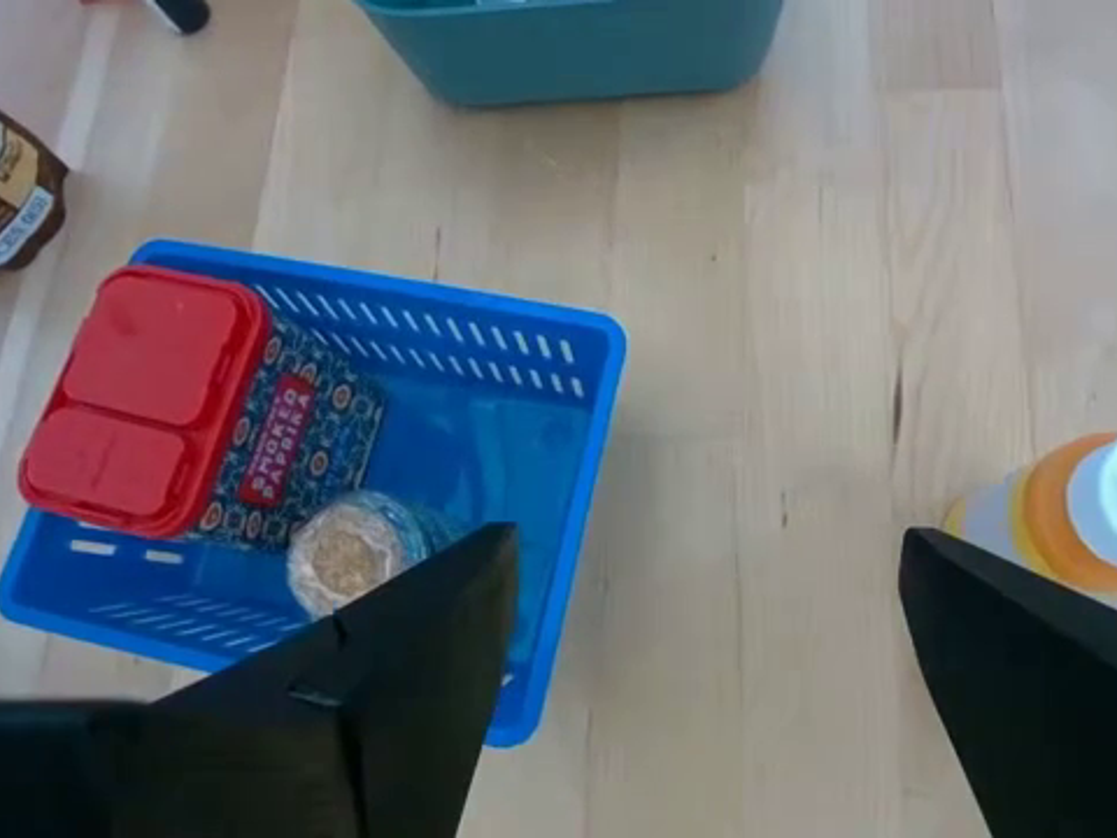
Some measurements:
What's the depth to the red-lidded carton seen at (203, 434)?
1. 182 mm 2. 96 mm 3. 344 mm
1
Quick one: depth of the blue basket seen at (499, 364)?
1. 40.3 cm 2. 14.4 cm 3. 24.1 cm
3
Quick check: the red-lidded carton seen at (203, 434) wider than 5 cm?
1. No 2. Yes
2
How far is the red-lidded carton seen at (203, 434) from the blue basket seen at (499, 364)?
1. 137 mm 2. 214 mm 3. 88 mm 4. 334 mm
3
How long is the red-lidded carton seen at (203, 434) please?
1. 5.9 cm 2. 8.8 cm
2
